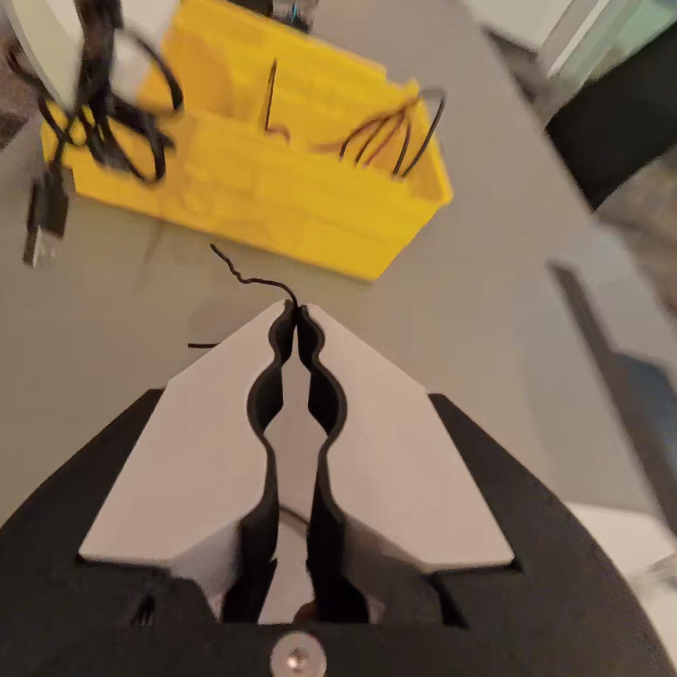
depth reading for the spot at <614, 387>: 48.5cm.
greater camera distance (the spot at <158, 639>, the spot at <75, 458>): The spot at <75, 458>.
farther from viewpoint the spot at <95, 404> vs the spot at <553, 175>: The spot at <553, 175>.
3D dist the spot at <61, 49> to the spot at <301, 414>: 23.1cm.
the spot at <61, 49>-to-spot at <301, 414> depth gap: 16.6cm.
